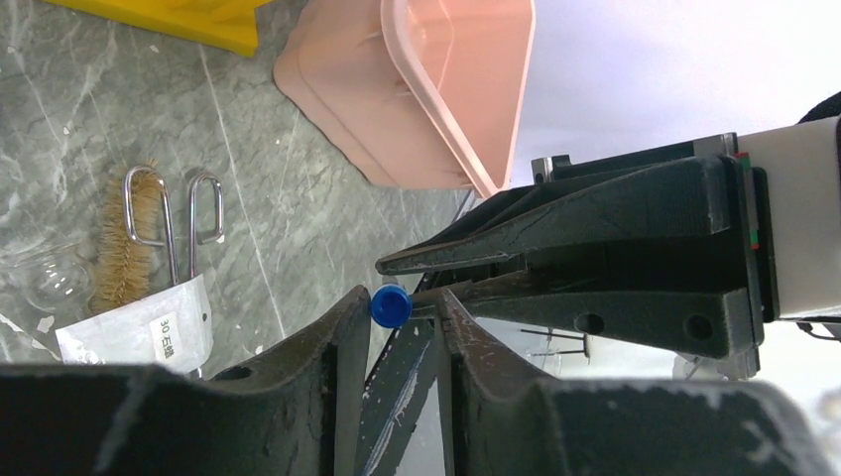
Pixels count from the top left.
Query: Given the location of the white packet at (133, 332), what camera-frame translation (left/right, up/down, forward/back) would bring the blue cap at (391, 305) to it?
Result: 0.152 m to the left / 0.031 m down / 0.101 m forward
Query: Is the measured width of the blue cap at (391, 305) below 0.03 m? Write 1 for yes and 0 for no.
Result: 1
